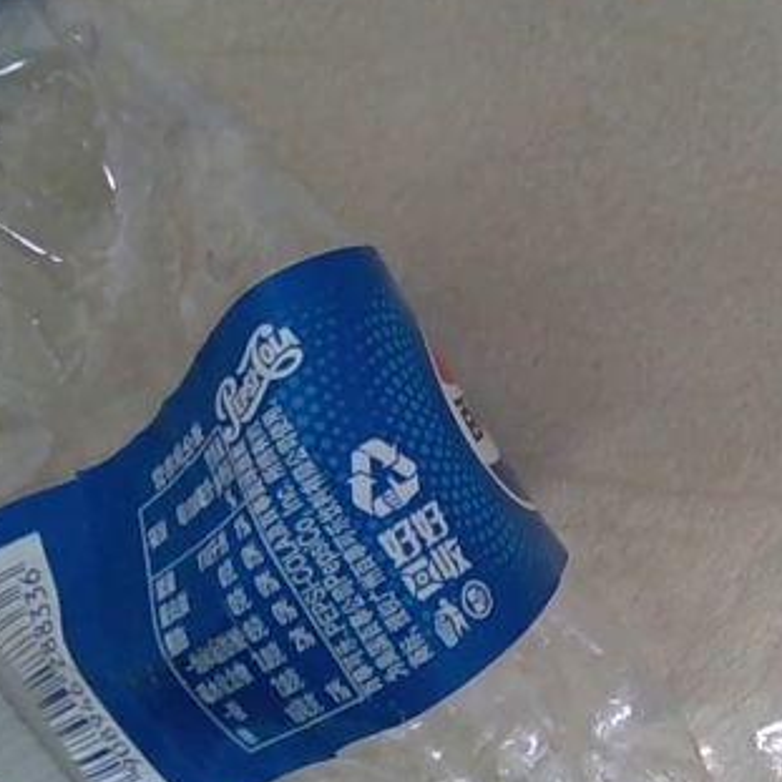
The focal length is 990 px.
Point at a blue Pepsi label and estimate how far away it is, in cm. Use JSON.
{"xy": [313, 549], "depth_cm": 8.9}
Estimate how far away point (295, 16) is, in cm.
12.8
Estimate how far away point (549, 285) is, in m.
0.135
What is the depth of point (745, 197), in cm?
13.3
